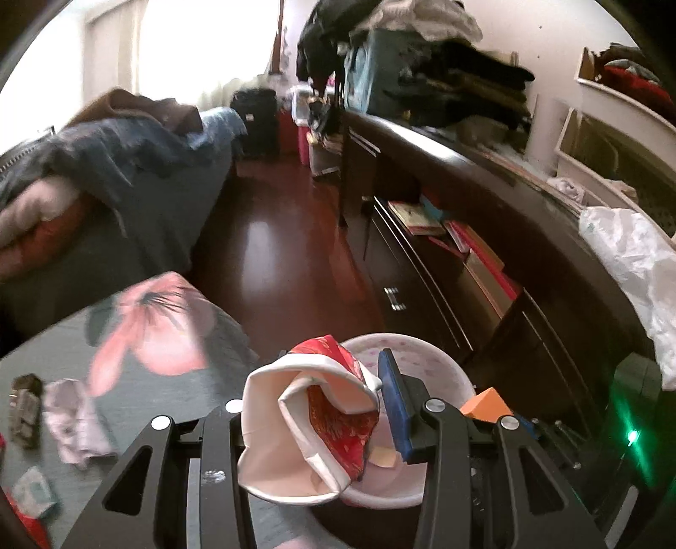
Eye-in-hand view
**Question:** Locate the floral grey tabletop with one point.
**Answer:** (140, 372)

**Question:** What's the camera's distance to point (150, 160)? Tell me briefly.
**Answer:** Looks like 0.477 metres.

